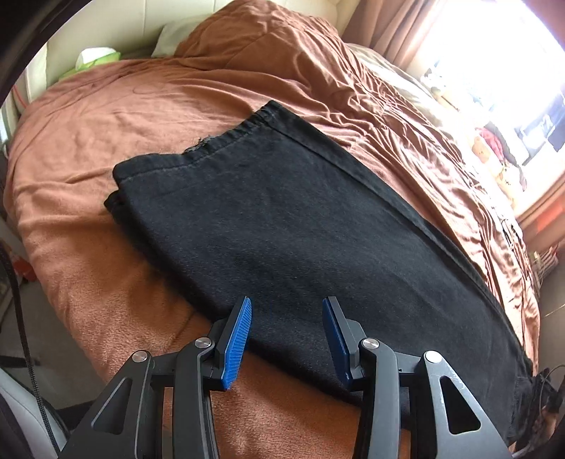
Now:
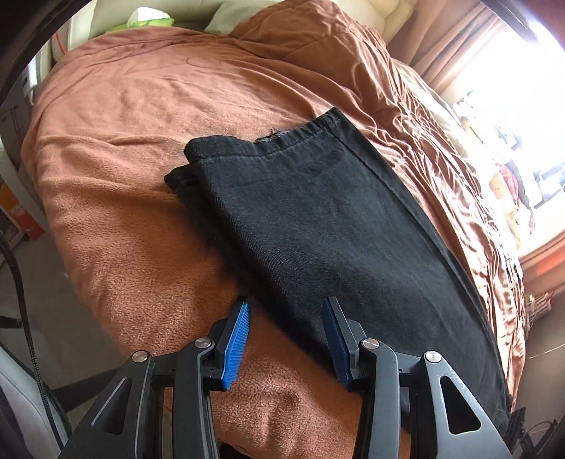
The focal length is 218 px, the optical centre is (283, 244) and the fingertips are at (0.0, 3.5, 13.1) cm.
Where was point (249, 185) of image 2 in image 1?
[171, 194]
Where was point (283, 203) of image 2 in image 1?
[206, 203]
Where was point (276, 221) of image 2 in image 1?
[195, 221]
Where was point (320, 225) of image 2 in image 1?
[247, 217]
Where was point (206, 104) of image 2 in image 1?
[145, 129]
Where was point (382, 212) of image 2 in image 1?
[332, 193]
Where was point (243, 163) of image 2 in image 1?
[165, 174]
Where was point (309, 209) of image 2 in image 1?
[235, 203]
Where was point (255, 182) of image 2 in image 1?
[178, 189]
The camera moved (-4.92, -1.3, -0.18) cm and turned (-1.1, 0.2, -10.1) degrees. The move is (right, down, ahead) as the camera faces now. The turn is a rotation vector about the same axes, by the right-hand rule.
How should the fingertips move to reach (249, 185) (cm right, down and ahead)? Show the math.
Same point in image 1: (171, 194)
Lens distortion: too large to triangulate
Estimated depth ≈ 13.6 cm
Right of the camera = (x - centre x) * depth / focal length = (249 - 283) * 13.6 / 218 = -2.1 cm
Down from the camera = (y - centre y) * depth / focal length = (185 - 244) * 13.6 / 218 = -3.7 cm
Offset = (right, down, depth) - fingertips = (-2.1, -3.7, 13.6) - (0.0, 3.5, 13.1) = (-2.1, -7.2, 0.5) cm
Between the fingers? no
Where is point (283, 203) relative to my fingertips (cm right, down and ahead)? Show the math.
Same point in image 1: (206, 203)
Lens distortion: small
With the camera's turn undone = (206, 203) rotated by (1.1, -0.2, 10.1) degrees = (214, 186)
Disparity in x = 214 - 283 = -69 px
Pixels from centre = 214 - 283 = -69 px
Depth = (focal length * move right - pixels from centre * move ahead) / disparity = (218 * (-4.92) - (-69) * (-0.18)) / (-69) = (-1072.56 - 12.42) / (-69) = -1084.98 / (-69) = 15.7 cm
Right of the camera = (x - centre x) * depth / focal length = (283 - 283) * 15.7 / 218 = 0.0 cm
Down from the camera = (y - centre y) * depth / focal length = (203 - 244) * 15.7 / 218 = -3.0 cm
Offset = (right, down, depth) - fingertips = (0.0, -3.0, 15.7) - (0.0, 3.5, 13.1) = (0.0, -6.5, 2.6) cm
Between the fingers? no
